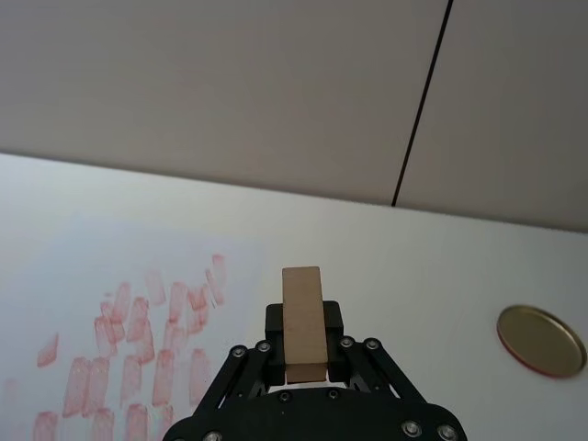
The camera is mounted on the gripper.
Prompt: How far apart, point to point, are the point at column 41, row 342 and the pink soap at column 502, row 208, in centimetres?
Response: Not visible.

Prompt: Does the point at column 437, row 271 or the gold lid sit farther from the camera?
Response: The point at column 437, row 271.

